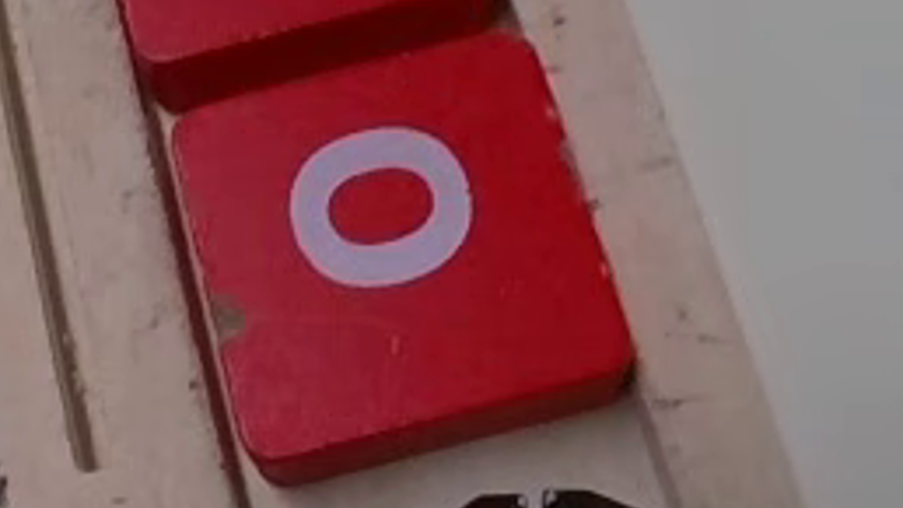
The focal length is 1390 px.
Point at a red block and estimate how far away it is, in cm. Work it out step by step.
Position in the image: (400, 264)
Edges: (211, 305), (587, 207)
Apparent size = sqrt((587 - 211)^2 + (305 - 207)^2) = 389 px
Actual size: about 3.4 cm
Distance = focal length * actual size / apparent size = 1390 * 3.4 / 389 = 12.1 cm
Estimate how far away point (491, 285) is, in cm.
11.9
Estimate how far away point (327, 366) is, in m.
0.117
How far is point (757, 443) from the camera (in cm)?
12.4
